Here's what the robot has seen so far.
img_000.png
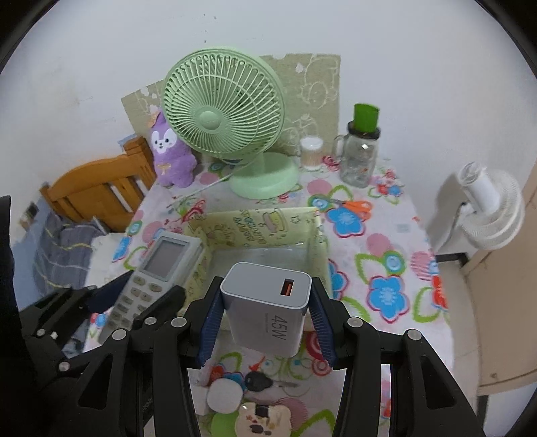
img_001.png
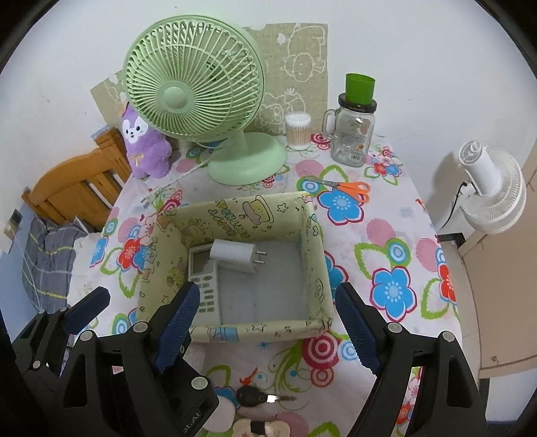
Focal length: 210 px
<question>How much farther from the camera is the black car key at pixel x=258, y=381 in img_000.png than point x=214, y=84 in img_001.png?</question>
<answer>4.0 centimetres</answer>
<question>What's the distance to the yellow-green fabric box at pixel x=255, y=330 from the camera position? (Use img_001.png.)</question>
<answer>15.9 centimetres</answer>
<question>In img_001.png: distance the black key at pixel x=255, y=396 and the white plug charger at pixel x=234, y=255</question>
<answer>18.7 centimetres</answer>
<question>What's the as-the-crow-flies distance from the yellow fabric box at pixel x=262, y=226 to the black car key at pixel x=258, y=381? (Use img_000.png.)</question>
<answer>23.4 centimetres</answer>
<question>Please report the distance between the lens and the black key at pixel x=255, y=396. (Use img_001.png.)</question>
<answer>19.6 centimetres</answer>
